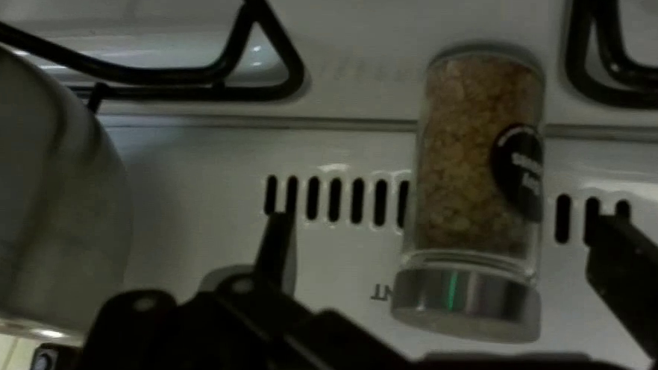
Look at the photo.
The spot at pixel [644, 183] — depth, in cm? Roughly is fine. 21 cm
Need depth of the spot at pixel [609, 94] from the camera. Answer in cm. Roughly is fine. 20 cm
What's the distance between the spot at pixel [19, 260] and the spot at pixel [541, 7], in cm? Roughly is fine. 17 cm
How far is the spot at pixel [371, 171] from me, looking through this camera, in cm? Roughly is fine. 25 cm
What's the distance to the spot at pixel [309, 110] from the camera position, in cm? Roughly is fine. 25 cm
